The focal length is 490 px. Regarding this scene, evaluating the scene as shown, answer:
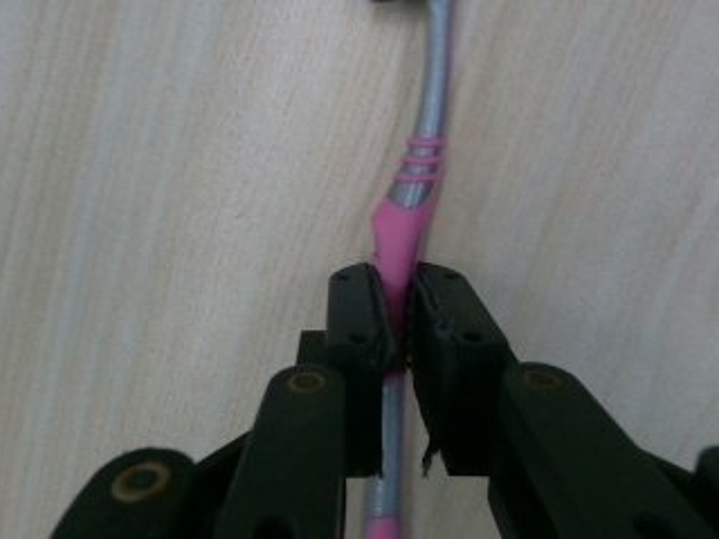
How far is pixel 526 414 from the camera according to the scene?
63 millimetres

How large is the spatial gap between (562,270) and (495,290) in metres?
0.01

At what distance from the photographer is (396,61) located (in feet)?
0.34

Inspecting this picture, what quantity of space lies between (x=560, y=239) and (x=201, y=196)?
80 mm

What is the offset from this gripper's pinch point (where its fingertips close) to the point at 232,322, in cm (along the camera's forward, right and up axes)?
(0.0, -3.8, -0.5)

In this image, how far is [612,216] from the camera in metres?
0.11

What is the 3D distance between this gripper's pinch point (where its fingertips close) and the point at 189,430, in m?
0.06

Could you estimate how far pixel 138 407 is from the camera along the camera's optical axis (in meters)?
0.12

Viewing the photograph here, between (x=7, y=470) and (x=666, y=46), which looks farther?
(x=7, y=470)

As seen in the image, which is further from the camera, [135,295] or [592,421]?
[135,295]

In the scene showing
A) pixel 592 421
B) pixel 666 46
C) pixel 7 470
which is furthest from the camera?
pixel 7 470

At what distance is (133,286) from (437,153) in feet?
0.25

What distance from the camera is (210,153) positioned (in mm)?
108

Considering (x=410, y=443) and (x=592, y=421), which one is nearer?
(x=592, y=421)

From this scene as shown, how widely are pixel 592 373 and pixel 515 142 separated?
5.6 cm

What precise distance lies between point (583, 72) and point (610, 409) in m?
0.07

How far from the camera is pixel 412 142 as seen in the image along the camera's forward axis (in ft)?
0.34

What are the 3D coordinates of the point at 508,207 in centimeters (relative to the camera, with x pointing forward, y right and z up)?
(10.7, 3.3, 1.4)

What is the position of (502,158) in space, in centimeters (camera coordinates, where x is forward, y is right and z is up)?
(10.5, 3.1, 2.4)

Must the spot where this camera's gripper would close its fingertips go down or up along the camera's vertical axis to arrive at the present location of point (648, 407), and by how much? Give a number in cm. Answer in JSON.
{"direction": "down", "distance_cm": 2.5}

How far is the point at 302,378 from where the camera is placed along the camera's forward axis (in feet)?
0.23

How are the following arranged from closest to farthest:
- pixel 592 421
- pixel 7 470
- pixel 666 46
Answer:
pixel 592 421 < pixel 666 46 < pixel 7 470

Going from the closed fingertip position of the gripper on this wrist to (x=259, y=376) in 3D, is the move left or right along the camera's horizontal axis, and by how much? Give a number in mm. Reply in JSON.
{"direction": "left", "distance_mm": 32}

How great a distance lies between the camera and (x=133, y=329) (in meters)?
0.12

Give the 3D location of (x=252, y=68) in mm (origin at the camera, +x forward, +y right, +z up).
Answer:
(104, -23, 43)

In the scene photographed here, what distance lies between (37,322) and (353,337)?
3.45 inches

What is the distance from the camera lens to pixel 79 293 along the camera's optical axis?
0.11 metres
